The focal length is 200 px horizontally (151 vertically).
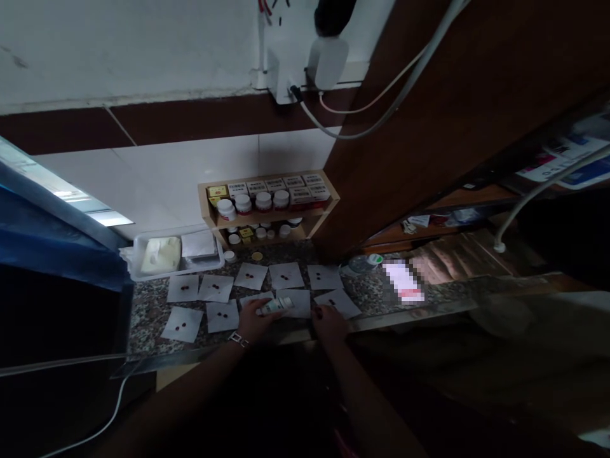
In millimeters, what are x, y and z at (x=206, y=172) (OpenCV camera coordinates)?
(-206, -157, 385)

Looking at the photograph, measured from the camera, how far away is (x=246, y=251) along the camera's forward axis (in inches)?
25.46

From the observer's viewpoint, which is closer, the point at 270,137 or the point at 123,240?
the point at 270,137

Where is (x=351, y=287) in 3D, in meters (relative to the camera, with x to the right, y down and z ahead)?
(0.131, 0.234, 0.660)

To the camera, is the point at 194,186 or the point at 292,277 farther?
the point at 292,277

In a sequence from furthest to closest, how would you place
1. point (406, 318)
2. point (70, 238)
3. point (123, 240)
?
1. point (406, 318)
2. point (123, 240)
3. point (70, 238)

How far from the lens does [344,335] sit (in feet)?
1.724

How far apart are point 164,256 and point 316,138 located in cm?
56.8

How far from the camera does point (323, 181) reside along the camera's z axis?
18.63 inches

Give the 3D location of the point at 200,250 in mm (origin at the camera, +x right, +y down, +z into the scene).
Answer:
(-327, 91, 580)

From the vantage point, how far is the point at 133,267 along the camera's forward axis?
50.5 cm

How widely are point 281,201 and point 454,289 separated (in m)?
0.665

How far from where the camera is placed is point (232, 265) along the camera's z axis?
61.5 centimetres

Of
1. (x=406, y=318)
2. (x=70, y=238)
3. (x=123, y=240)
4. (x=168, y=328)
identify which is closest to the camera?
(x=70, y=238)

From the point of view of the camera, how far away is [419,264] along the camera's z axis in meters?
0.729

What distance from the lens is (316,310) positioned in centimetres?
59.3

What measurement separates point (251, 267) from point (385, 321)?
0.437 metres

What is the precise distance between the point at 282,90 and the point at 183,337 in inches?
28.47

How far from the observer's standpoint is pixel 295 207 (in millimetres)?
485

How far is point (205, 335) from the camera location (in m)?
0.505

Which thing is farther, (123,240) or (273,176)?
(123,240)

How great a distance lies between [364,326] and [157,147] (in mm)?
768

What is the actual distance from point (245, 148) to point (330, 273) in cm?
52.8
